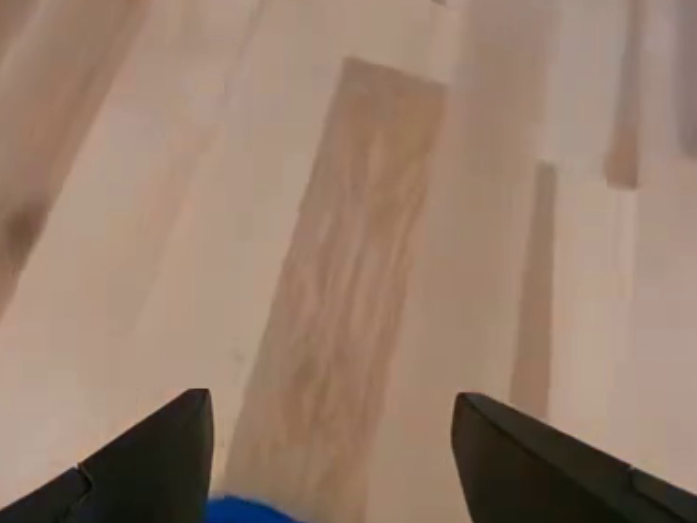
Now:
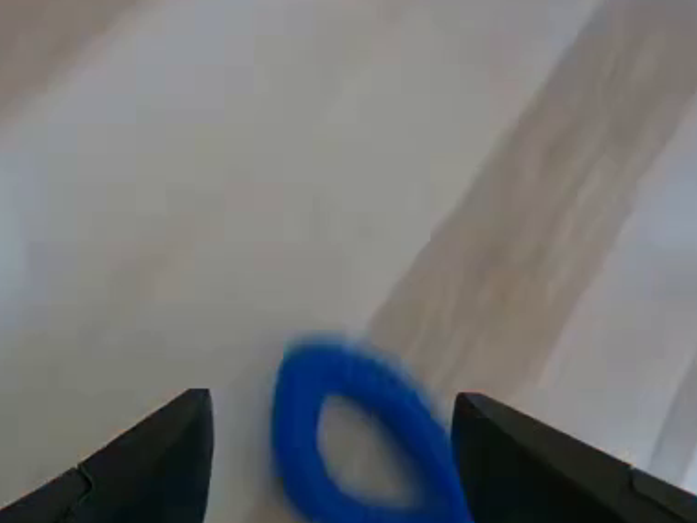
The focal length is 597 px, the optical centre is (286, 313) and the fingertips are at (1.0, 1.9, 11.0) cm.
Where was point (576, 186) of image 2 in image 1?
[353, 287]
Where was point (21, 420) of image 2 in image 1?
out of view
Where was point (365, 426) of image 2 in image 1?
out of view
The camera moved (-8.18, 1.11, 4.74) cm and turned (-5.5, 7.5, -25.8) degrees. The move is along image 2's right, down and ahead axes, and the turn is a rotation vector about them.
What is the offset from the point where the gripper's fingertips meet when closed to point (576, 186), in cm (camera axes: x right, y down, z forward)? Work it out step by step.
Same point in image 1: (353, 287)
Lens distortion: small
Without the rotation = (353, 287) rotated by (5.5, -7.5, 25.8) degrees = (295, 246)
Shift in x = 295 − 576 = -281 px
Pixels from centre = 295 − 286 = 9 px
Depth = (focal length × move right − pixels from centre × move ahead) ÷ shift = (597 × (-8.18) − 9 × 4.74) ÷ (-281) = (-4883.46 − 42.66) ÷ (-281) = -4926.12 ÷ (-281) = 17.5 cm
Right of the camera = (x − centre x) × depth ÷ focal length = (576 − 286) × 17.5 ÷ 597 = 8.5 cm
Down from the camera = (y − centre y) × depth ÷ focal length = (186 − 313) × 17.5 ÷ 597 = -3.7 cm
From the fingertips = (right, down, depth) − fingertips = (8.5, -3.7, 17.5) − (1.0, 1.9, 11.0) = (7.5, -5.6, 6.5) cm
Between the fingers? no
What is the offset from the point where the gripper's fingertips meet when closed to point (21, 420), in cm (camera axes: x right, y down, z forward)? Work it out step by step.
Same point in image 1: out of view, so can't triangulate
Estimated depth ≈ 11.4 cm
Right of the camera = (x − centre x) × depth ÷ focal length = (21 − 286) × 11.4 ÷ 597 = -5.1 cm
Down from the camera = (y − centre y) × depth ÷ focal length = (420 − 313) × 11.4 ÷ 597 = 2.0 cm
From the fingertips = (right, down, depth) − fingertips = (-5.1, 2.0, 11.4) − (1.0, 1.9, 11.0) = (-6.1, 0.1, 0.4) cm
Between the fingers? no
